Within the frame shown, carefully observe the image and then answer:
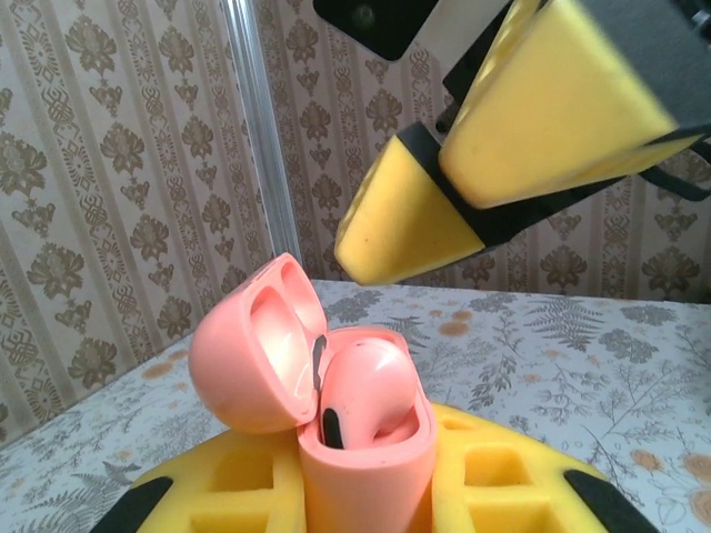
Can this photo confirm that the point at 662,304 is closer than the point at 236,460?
No

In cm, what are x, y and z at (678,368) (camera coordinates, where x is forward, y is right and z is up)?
(44.6, 33.2, -10.5)

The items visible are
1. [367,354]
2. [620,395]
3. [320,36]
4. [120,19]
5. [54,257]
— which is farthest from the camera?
[320,36]

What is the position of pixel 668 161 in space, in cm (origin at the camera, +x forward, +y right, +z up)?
(56.3, 40.6, 13.9)

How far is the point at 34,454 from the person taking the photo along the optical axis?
0.458 metres

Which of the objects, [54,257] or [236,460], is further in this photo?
[54,257]

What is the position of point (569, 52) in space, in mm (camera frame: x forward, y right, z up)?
(80, 39, 40)

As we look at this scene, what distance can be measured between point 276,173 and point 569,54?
832 mm

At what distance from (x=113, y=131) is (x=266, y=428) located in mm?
681

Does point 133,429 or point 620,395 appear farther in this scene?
point 133,429

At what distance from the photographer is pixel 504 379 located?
47.2cm

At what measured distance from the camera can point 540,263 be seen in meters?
0.699

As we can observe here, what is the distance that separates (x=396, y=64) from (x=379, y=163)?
608mm

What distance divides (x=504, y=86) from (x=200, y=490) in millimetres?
87

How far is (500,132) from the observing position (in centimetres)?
8.6

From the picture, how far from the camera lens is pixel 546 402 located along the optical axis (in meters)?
0.426

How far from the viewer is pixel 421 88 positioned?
690 millimetres

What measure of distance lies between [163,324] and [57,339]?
0.158 metres

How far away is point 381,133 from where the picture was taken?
750mm

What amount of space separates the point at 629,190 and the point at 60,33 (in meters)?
0.786

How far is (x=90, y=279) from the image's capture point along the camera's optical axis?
0.590 meters

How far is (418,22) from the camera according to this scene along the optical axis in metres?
0.158

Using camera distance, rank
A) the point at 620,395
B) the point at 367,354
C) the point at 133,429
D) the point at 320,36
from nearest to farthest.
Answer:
the point at 367,354
the point at 620,395
the point at 133,429
the point at 320,36
